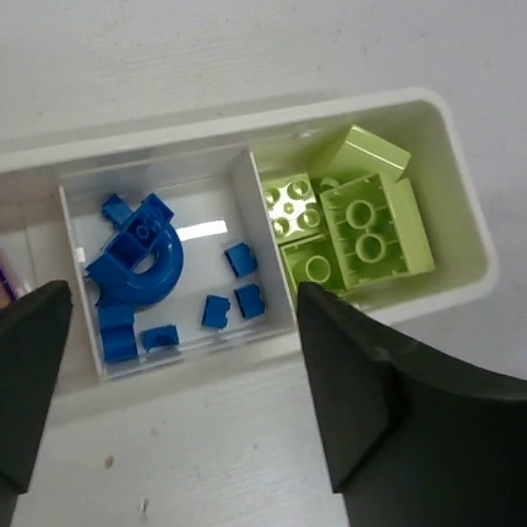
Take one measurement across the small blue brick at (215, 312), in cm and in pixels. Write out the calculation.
True size ≈ 1.5 cm
Opposite edges: (213, 328), (219, 296)
Apparent size = √((219 - 213)² + (328 - 296)²) = 33 px
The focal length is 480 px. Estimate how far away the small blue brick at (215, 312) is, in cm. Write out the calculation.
Depth = focal length × true size / apparent size = 480 × 1.5 / 33 = 21.8 cm
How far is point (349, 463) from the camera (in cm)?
10.0
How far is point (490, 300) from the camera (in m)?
0.27
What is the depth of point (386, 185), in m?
0.21
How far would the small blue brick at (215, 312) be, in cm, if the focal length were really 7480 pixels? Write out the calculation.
Depth = focal length × true size / apparent size = 7480 × 1.5 / 33 = 340.0 cm
